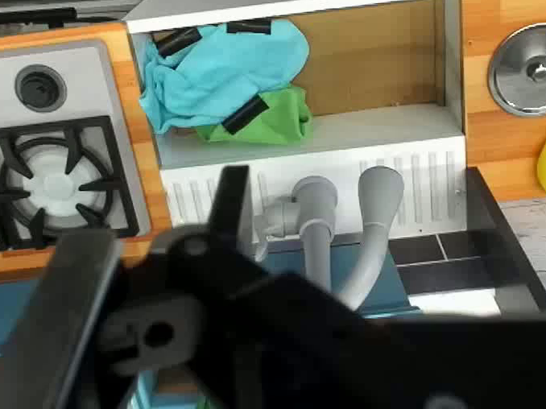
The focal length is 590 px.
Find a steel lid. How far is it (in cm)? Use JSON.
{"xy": [540, 57], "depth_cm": 58.7}
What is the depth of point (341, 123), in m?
0.688
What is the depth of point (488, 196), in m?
0.603
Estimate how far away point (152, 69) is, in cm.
63.7
